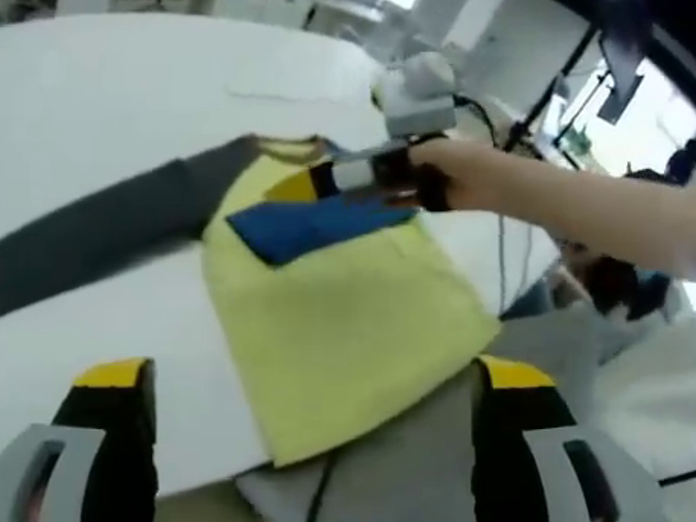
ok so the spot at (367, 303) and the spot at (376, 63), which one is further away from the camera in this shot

spot at (376, 63)

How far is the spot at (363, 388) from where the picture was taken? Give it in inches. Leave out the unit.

12.3

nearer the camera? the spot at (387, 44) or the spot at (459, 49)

spot at (387, 44)

